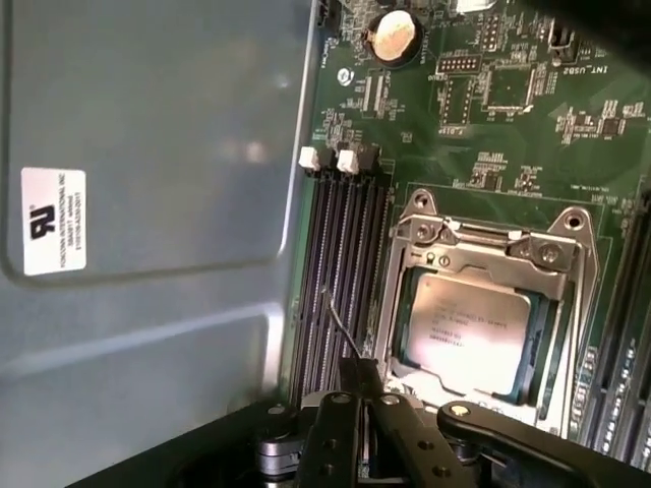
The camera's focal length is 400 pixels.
depth reading for point (141, 216) - 136 mm
3D distance between point (267, 92) and point (354, 178) - 53 mm
straight-line distance point (335, 403) to point (533, 99) - 125 mm
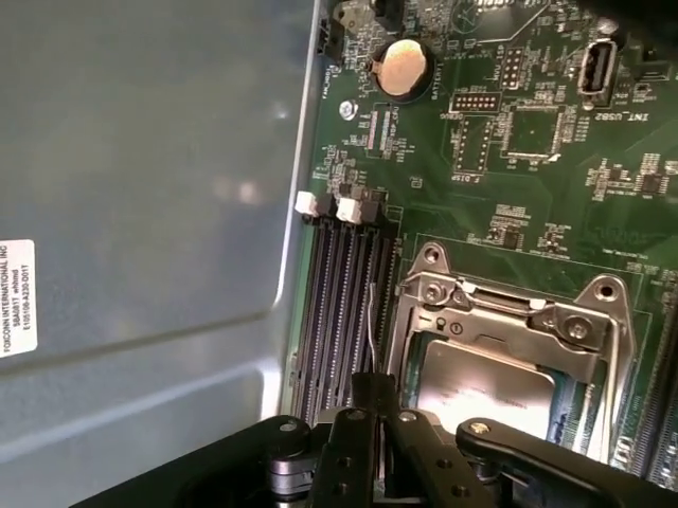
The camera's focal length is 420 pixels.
depth reading for point (586, 493) - 83 mm
3D distance between point (141, 485) and point (266, 358) - 109 mm
straight-line distance point (426, 229) to point (586, 493) - 95 mm
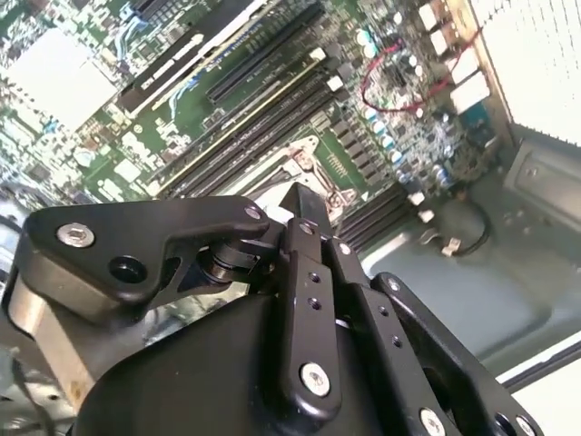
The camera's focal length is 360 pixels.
depth reading for point (436, 215) - 305 mm
3D distance between point (362, 228) and point (221, 178) - 126 mm
straight-line distance point (52, 64) to point (166, 57) - 98 mm
